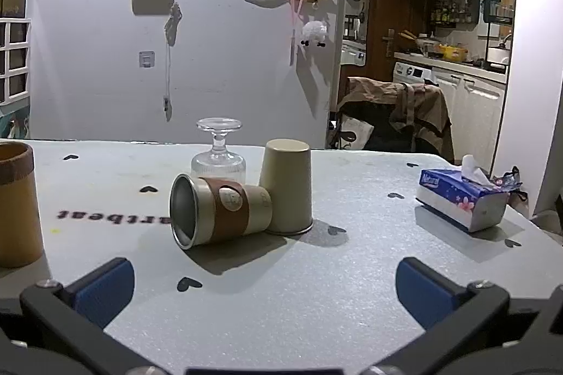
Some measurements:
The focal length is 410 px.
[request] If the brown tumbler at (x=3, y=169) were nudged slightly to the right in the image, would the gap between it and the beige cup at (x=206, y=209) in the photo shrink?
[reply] yes
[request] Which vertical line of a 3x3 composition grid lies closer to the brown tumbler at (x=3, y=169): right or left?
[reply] left
